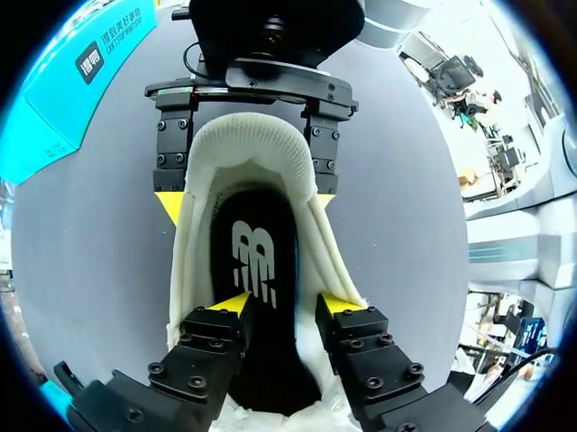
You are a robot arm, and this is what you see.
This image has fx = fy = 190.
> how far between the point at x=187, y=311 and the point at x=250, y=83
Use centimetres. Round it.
approx. 12 centimeters
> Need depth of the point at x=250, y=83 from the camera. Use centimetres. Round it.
approx. 8 centimeters
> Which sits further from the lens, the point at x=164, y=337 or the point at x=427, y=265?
the point at x=427, y=265
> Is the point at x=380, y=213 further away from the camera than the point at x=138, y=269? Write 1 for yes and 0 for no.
1
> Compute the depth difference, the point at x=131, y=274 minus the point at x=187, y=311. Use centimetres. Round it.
approx. 5 centimeters
